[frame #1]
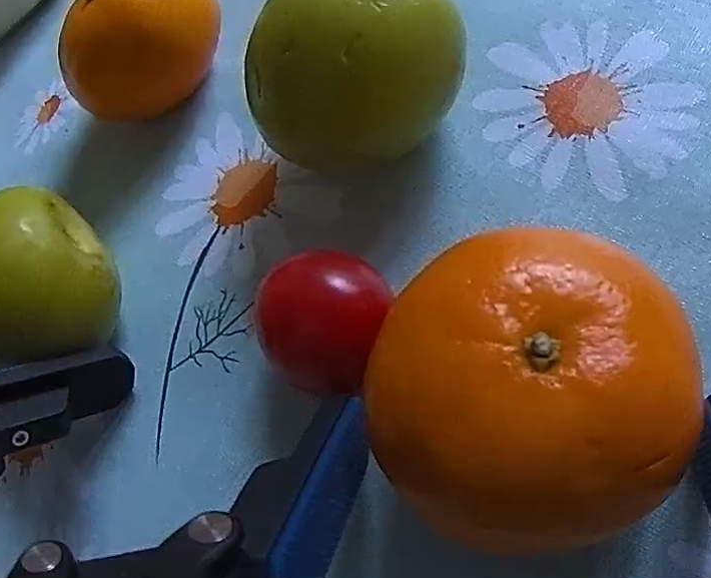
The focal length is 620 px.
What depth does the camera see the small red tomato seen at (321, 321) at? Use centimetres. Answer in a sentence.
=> The depth of the small red tomato seen at (321, 321) is 12.2 centimeters.
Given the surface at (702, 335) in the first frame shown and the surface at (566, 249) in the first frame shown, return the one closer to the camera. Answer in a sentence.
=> Depth-wise, of the surface at (702, 335) in the first frame shown and the surface at (566, 249) in the first frame shown, the nearer is the surface at (566, 249) in the first frame shown.
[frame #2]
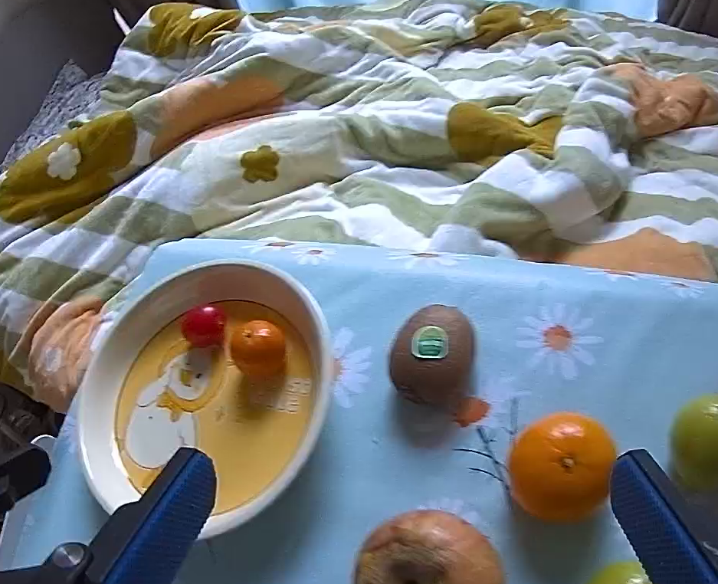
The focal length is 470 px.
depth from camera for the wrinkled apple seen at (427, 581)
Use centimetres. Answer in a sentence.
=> The wrinkled apple seen at (427, 581) sits 17.0 centimeters from the camera.
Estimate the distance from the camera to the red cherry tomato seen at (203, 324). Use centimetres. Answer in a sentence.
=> The distance between the lens and the red cherry tomato seen at (203, 324) is 32.3 centimeters.
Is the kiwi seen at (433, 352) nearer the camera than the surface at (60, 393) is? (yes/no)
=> Yes
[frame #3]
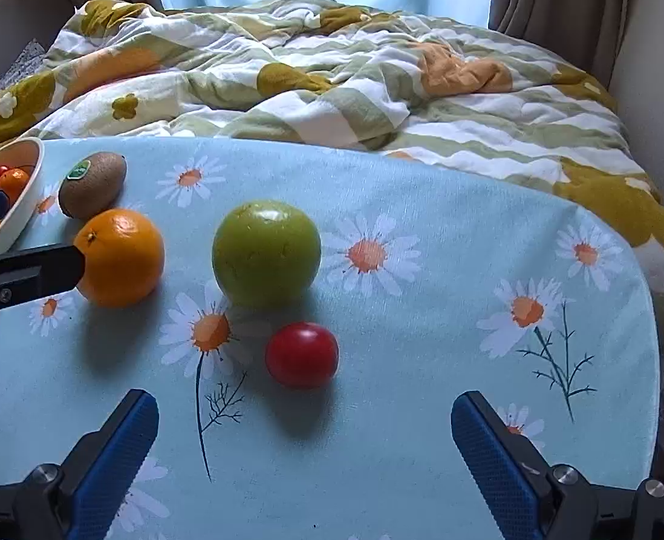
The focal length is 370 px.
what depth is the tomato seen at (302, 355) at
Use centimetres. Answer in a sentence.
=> The range from the camera to the tomato seen at (302, 355) is 15.7 centimeters.
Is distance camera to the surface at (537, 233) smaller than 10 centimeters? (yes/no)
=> No
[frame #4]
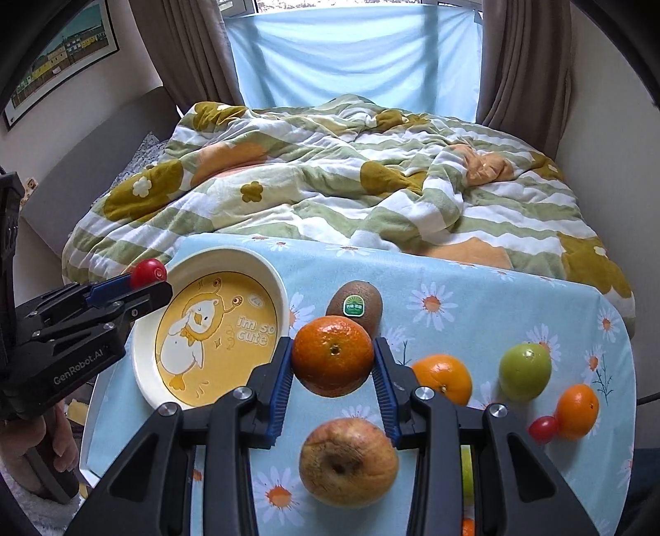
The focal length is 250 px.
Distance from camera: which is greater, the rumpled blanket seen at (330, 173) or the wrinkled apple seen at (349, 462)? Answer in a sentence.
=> Comparing the wrinkled apple seen at (349, 462) and the rumpled blanket seen at (330, 173), the more distant object is the rumpled blanket.
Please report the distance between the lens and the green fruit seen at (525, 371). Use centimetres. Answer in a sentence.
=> From the viewpoint of this photo, the green fruit seen at (525, 371) is 15.5 centimeters away.
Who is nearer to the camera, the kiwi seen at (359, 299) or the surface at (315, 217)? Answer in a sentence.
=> In this photo, of the kiwi seen at (359, 299) and the surface at (315, 217), the one closer to the camera is the kiwi seen at (359, 299).
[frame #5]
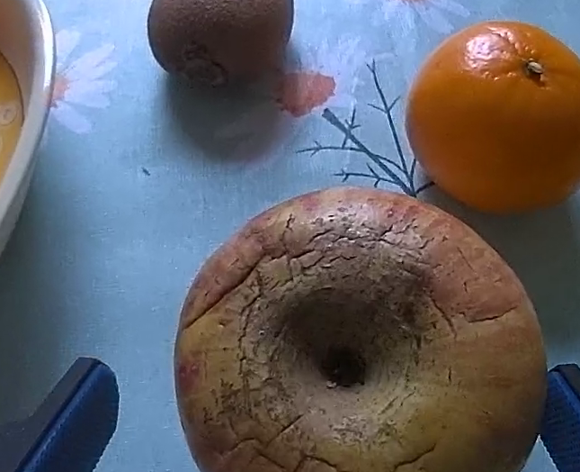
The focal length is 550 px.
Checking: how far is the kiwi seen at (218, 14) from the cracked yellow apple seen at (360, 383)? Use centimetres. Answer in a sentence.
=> Measured point to point, the kiwi seen at (218, 14) and the cracked yellow apple seen at (360, 383) are 12.3 centimeters apart.
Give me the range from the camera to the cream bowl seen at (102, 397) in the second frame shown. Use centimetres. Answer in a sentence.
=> The cream bowl seen at (102, 397) in the second frame shown has a depth from the camera of 31.6 centimeters.
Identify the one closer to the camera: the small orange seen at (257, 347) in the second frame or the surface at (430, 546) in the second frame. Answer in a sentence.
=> Looking at the small orange seen at (257, 347) in the second frame and the surface at (430, 546) in the second frame, what sits nearer the lens is the surface at (430, 546) in the second frame.
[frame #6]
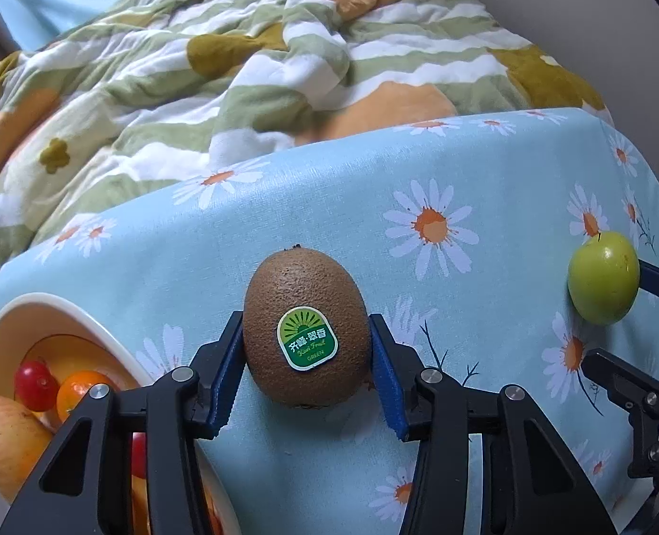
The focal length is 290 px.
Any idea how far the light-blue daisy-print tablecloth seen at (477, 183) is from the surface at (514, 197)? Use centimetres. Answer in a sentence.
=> The actual distance between the light-blue daisy-print tablecloth seen at (477, 183) and the surface at (514, 197) is close to 2.9 centimeters.
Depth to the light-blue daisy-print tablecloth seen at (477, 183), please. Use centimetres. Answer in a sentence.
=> Measured from the camera, the light-blue daisy-print tablecloth seen at (477, 183) is 15.5 centimeters away.
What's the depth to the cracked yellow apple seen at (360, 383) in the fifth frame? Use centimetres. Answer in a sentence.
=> Relative to the camera, the cracked yellow apple seen at (360, 383) in the fifth frame sits at a depth of 8.8 centimeters.
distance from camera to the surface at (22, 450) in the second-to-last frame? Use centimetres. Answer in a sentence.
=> The range from the camera to the surface at (22, 450) in the second-to-last frame is 7.9 centimeters.
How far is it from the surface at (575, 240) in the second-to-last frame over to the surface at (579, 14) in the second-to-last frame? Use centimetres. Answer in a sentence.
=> Taking depth into account, the surface at (575, 240) in the second-to-last frame and the surface at (579, 14) in the second-to-last frame are 12.4 centimeters apart.
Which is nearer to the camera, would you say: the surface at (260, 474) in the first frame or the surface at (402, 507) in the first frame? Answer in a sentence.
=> Looking at the surface at (260, 474) in the first frame and the surface at (402, 507) in the first frame, what sits nearer the lens is the surface at (260, 474) in the first frame.
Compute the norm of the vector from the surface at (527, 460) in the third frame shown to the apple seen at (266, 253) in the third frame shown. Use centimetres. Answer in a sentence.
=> As the crow flies, the surface at (527, 460) in the third frame shown to the apple seen at (266, 253) in the third frame shown is 13.0 centimeters.
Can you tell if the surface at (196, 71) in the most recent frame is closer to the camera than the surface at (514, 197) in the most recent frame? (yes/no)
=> No
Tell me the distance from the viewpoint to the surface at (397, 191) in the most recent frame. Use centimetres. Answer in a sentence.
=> As far as I can tell, the surface at (397, 191) in the most recent frame is 15.0 centimeters from the camera.
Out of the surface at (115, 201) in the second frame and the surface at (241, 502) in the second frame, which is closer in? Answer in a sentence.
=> Comparing the surface at (115, 201) in the second frame with the surface at (241, 502) in the second frame, the nearer to the camera is the surface at (241, 502) in the second frame.
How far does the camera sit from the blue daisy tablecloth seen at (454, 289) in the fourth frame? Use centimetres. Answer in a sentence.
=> The image puts the blue daisy tablecloth seen at (454, 289) in the fourth frame at a depth of 25.6 centimeters.
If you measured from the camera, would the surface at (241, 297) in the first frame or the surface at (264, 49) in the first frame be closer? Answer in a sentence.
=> Of the surface at (241, 297) in the first frame and the surface at (264, 49) in the first frame, the camera is closer to the surface at (264, 49) in the first frame.
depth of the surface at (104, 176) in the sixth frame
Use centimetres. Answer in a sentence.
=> From the lens, the surface at (104, 176) in the sixth frame is about 32.5 centimeters away.
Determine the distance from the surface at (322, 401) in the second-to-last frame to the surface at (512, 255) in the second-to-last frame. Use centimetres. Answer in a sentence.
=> The surface at (322, 401) in the second-to-last frame and the surface at (512, 255) in the second-to-last frame sit about 9.8 centimeters from each other.
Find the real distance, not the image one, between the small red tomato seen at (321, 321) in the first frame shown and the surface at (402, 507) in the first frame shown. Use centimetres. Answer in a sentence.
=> The vector from the small red tomato seen at (321, 321) in the first frame shown to the surface at (402, 507) in the first frame shown has a length of 4.4 centimeters.
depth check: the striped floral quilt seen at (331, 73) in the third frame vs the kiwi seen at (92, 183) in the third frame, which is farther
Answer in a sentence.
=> Comparing the kiwi seen at (92, 183) in the third frame and the striped floral quilt seen at (331, 73) in the third frame, the more distant object is the striped floral quilt.
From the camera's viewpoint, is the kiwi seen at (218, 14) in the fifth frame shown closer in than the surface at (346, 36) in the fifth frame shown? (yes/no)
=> Yes
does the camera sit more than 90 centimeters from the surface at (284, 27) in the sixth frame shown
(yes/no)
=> No
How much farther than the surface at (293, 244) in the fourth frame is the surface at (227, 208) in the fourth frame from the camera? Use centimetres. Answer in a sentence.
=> From the camera, the surface at (227, 208) in the fourth frame is more distant than the surface at (293, 244) in the fourth frame by 31.4 centimeters.
